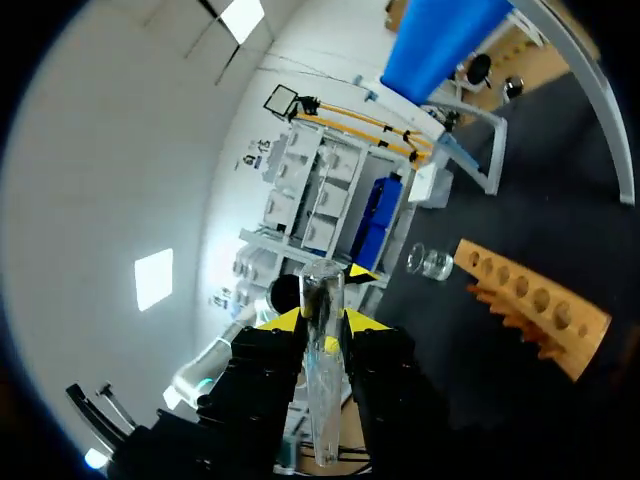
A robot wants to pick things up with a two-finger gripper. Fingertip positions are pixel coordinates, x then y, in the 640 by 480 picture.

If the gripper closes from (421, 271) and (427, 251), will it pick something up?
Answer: No

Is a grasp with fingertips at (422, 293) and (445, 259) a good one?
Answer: No

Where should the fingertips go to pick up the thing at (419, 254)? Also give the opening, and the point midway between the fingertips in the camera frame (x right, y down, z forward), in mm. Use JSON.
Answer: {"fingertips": [[420, 280], [432, 242]], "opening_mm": 84, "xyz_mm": [214, 60, 402]}

